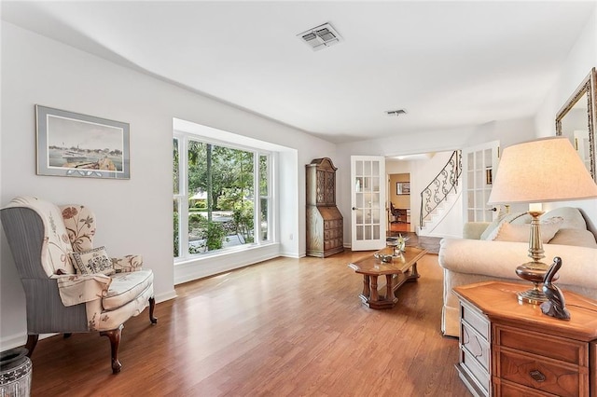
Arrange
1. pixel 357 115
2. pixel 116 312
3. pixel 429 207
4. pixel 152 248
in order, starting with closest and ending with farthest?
pixel 116 312
pixel 152 248
pixel 357 115
pixel 429 207

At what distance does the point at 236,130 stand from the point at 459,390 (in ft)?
12.5

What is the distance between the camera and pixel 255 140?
15.2 ft

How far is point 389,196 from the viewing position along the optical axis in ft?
40.9

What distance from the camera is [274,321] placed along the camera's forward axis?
2.67 meters

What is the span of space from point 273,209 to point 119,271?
3.46 m

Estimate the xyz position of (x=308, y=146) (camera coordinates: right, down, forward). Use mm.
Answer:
(204, -1076, 5961)

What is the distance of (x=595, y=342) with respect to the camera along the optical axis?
1208 millimetres

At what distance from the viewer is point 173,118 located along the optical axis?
3408 millimetres

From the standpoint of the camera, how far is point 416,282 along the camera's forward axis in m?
3.90

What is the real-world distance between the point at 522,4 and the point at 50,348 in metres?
4.35

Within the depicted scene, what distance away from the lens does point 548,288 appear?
1355 mm

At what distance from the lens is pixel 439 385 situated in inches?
67.7

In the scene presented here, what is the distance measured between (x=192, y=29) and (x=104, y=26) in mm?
682

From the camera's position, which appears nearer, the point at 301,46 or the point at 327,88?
the point at 301,46

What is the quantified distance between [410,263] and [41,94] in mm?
3872

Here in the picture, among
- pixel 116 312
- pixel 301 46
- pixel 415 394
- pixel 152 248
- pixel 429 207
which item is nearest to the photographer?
pixel 415 394

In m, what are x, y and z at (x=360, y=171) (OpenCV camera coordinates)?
(1.39, -0.61, 6.40)

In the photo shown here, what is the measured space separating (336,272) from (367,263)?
1.27 m

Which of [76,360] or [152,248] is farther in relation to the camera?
[152,248]

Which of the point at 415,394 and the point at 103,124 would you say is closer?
the point at 415,394

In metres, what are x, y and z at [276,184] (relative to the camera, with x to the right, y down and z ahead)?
(-0.45, -0.30, 5.87)

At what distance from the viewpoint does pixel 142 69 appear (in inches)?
117
